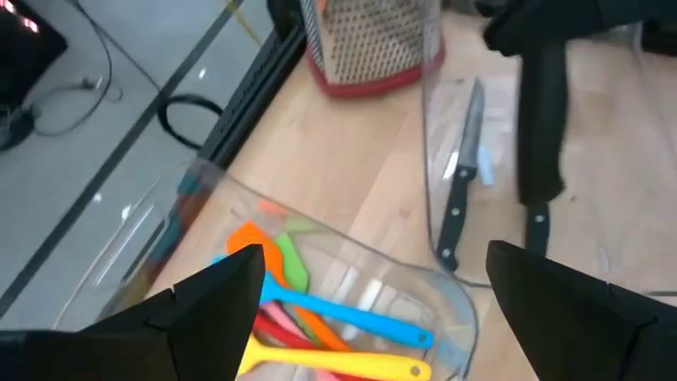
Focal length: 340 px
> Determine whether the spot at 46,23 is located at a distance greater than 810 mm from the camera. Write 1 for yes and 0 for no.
1
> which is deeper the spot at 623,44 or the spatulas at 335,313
spot at 623,44
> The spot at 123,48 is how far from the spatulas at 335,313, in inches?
86.7
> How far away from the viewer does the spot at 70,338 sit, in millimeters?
41
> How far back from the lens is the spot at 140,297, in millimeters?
341
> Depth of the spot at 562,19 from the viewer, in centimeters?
13.2
